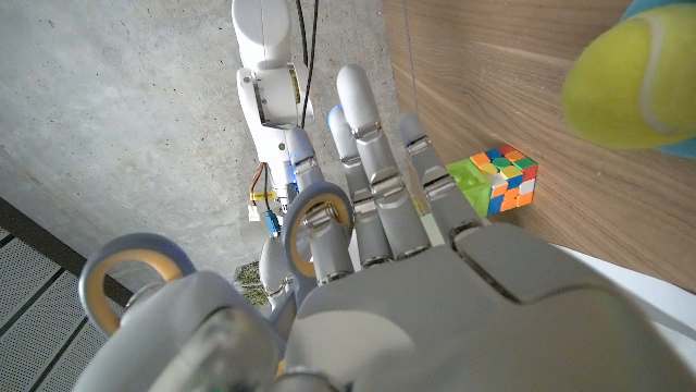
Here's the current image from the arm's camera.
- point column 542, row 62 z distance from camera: 9in
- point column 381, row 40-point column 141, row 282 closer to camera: point column 381, row 40
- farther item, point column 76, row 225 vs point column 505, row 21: point column 76, row 225
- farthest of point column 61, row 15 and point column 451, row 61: point column 61, row 15
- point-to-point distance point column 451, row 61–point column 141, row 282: 64in
